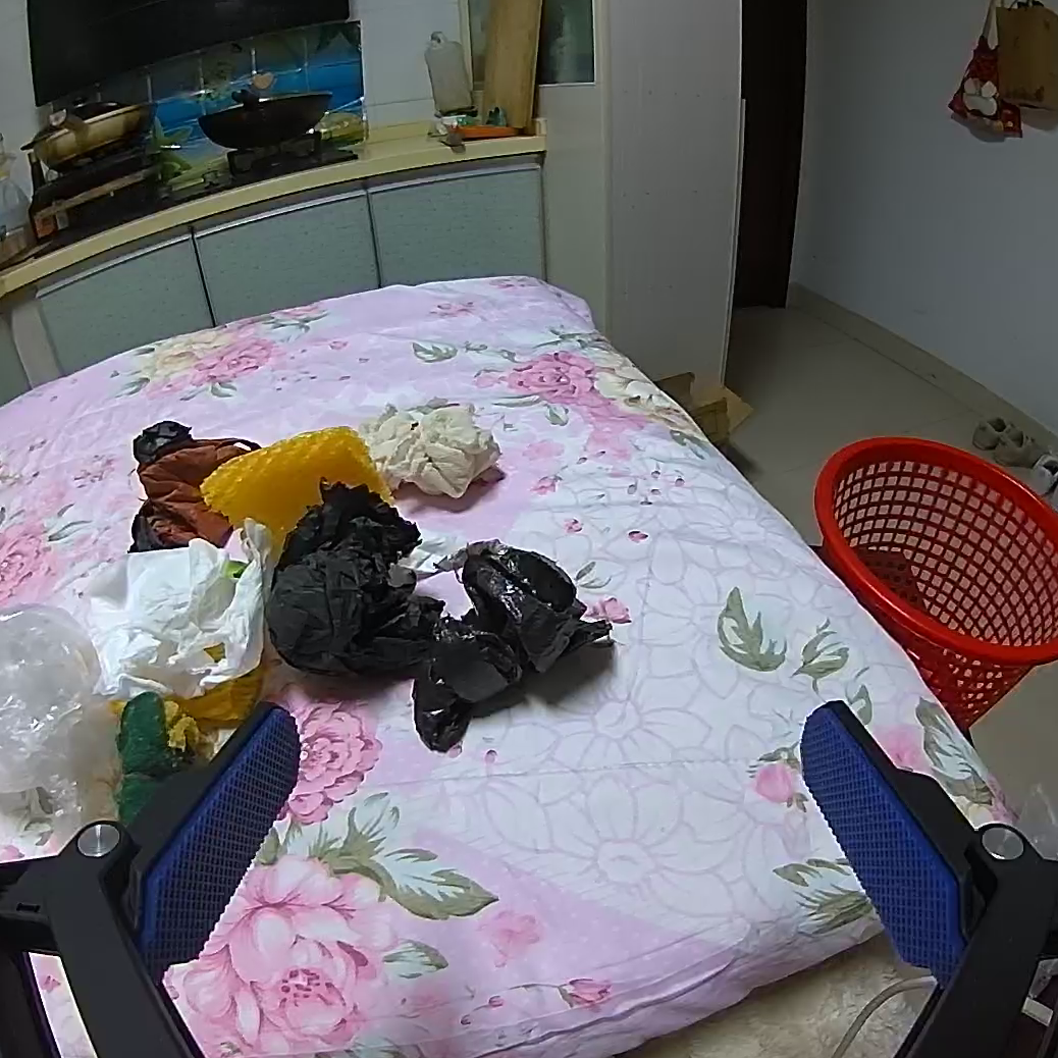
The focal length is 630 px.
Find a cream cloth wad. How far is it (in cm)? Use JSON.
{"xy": [433, 447], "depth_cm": 31.9}
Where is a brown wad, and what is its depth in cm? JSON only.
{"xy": [177, 482], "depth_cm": 30.5}
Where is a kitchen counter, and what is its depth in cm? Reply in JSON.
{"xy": [219, 205], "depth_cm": 96.8}
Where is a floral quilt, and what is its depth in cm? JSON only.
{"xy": [547, 779], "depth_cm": 21.1}
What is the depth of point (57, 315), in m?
0.92
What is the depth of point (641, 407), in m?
0.41
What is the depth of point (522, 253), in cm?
129.6
